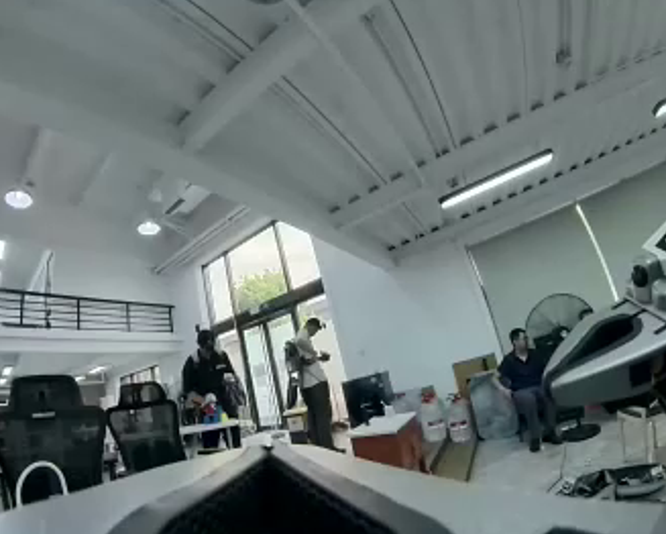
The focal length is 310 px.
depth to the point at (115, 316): 609cm
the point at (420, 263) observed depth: 498cm
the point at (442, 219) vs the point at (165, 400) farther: the point at (442, 219)
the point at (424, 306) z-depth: 484cm
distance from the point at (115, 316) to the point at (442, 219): 719cm
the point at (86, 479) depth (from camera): 87cm
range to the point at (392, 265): 506cm
